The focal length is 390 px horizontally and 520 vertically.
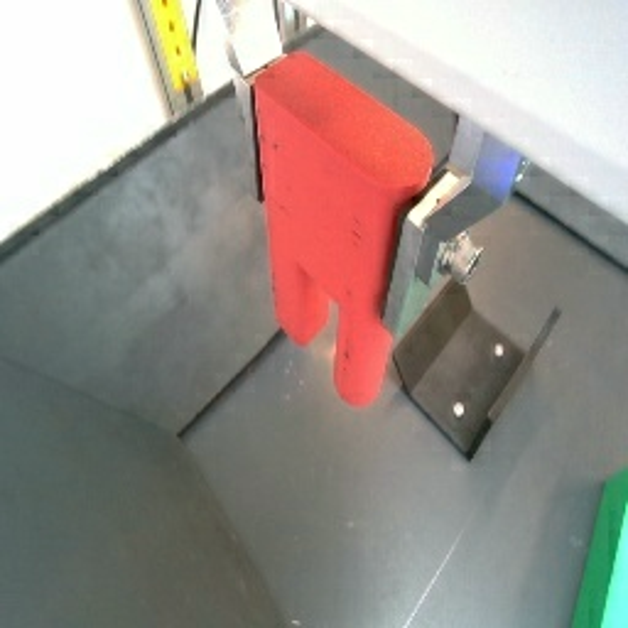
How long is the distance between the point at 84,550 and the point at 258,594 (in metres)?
0.144

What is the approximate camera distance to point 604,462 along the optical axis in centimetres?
37.4

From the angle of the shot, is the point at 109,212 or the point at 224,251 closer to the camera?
the point at 109,212

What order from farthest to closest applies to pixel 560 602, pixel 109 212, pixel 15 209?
pixel 15 209 → pixel 109 212 → pixel 560 602

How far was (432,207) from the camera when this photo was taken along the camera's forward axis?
0.106 m

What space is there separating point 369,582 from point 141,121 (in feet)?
1.482

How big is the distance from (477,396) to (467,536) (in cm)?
10.8

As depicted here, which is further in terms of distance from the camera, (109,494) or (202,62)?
(202,62)

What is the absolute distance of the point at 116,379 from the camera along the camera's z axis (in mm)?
385

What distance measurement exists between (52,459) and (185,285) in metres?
0.172

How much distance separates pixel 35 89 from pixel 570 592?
0.611 metres

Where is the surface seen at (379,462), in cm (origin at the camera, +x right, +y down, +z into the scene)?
(7.4, 11.2, 39.1)

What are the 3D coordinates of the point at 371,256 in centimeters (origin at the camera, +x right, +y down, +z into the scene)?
(2.1, -1.5, 12.6)

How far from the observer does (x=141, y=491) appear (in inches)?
13.20

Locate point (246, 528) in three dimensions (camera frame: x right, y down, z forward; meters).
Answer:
(-0.059, 0.155, 0.372)

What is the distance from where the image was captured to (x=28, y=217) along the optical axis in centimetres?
41.9

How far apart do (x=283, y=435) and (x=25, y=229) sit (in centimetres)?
29.0

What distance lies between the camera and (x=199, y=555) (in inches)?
12.84

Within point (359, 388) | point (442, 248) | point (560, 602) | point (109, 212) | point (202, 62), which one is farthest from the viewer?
point (202, 62)

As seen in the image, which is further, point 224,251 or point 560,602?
point 224,251

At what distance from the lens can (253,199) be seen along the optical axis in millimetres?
446

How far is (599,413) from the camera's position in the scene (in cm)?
39.6

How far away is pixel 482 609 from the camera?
0.328 meters
